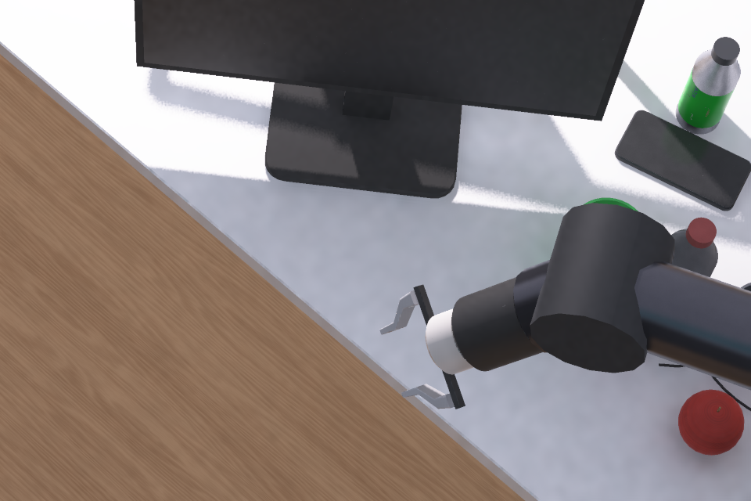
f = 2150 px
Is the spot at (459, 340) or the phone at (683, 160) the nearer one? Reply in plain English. From the camera's viewpoint, the closer of the spot at (459, 340) and the phone at (683, 160) is the spot at (459, 340).
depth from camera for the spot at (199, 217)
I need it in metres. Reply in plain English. The range from the camera to the spot at (199, 217) is 2.44 m.
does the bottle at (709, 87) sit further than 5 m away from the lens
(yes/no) No
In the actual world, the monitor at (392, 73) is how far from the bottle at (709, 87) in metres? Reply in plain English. In the real scene, the monitor at (392, 73) and the bottle at (709, 87) are separated by 0.36 m, point to point.
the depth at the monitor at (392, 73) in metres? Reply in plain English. From the viewpoint of this photo, the monitor at (392, 73) is 2.37 m away.
